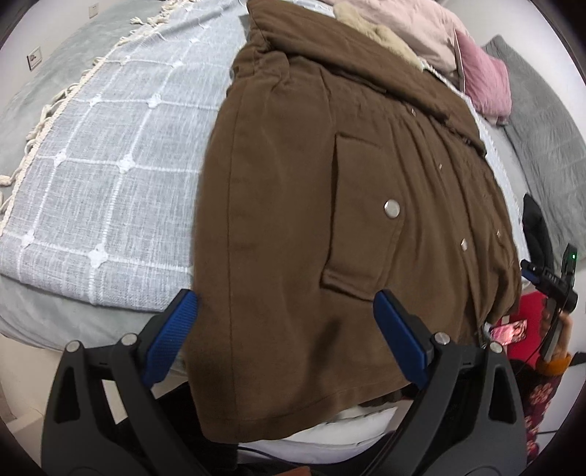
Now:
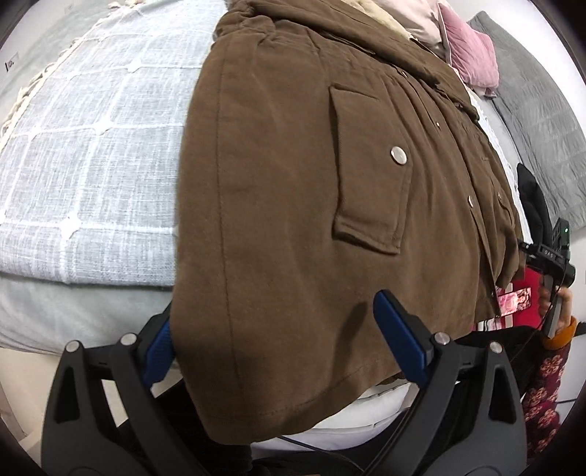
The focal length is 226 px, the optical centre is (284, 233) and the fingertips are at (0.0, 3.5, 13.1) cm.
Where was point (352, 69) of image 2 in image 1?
[360, 112]
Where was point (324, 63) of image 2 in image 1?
[333, 108]
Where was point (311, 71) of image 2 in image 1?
[319, 120]
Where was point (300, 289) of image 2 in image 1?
[288, 328]
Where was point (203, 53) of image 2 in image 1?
[219, 92]
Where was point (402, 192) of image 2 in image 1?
[390, 244]
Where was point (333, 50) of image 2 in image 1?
[343, 93]
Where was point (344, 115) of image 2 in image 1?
[344, 169]
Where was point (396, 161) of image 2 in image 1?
[388, 215]
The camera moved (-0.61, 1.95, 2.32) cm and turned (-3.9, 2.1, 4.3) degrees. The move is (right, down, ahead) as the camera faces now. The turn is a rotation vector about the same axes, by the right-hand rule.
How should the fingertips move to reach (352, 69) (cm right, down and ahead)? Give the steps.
In image 1: (360, 112)
Lens distortion: too large to triangulate
Depth by eye ≈ 17.5 cm
Right of the camera ≈ 6.8 cm
Down from the camera ≈ -16.5 cm
From the fingertips = (right, down, depth) − fingertips = (6.8, -16.5, 17.5) − (0.0, 3.5, 13.1) = (6.8, -20.0, 4.4) cm
If I closed now, would that point be between the fingertips? no
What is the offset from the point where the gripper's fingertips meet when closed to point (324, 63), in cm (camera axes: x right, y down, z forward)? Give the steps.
In image 1: (333, 108)
Lens distortion: too large to triangulate
Depth by eye ≈ 16.0 cm
Right of the camera ≈ 3.6 cm
Down from the camera ≈ -15.5 cm
From the fingertips = (right, down, depth) − fingertips = (3.6, -15.5, 16.0) − (0.0, 3.5, 13.1) = (3.6, -19.0, 2.9) cm
If I closed now, would that point be between the fingertips? no
